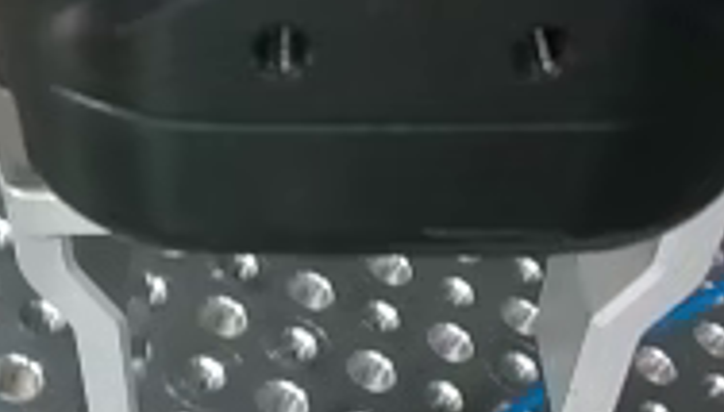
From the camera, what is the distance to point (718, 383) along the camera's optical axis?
0.240m

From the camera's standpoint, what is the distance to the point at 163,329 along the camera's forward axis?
196mm

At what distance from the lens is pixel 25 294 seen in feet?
0.625

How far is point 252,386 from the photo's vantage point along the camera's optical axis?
0.194 m

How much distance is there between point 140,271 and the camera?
0.668 ft

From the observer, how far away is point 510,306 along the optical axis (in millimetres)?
234

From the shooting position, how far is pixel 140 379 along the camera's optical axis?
187 millimetres

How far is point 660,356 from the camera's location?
0.240 m

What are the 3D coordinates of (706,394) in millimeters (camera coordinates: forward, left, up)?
(236, -68, -38)

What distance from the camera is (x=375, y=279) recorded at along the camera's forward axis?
0.738 ft
